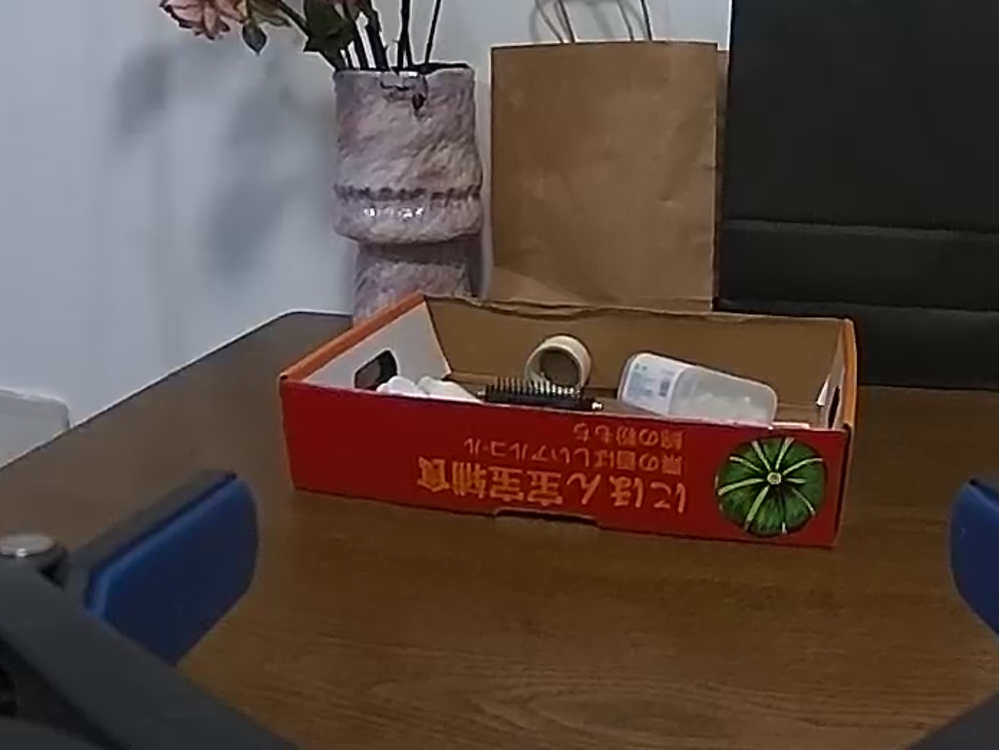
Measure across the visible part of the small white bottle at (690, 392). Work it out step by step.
True span: about 9.7 cm
Opposite edges: (621, 377), (775, 411)
Apparent span = sqrt((775 - 621)^2 + (411 - 377)^2) = 158 px
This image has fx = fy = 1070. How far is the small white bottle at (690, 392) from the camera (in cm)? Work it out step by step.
Distance from the camera = focal length * true span / apparent span = 1070 * 9.7 / 158 = 65.7 cm
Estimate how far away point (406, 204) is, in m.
0.88
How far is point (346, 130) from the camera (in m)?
0.89
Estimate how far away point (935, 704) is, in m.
0.40
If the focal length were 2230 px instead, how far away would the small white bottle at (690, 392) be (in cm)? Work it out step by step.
Distance from the camera = focal length * true span / apparent span = 2230 * 9.7 / 158 = 136.9 cm
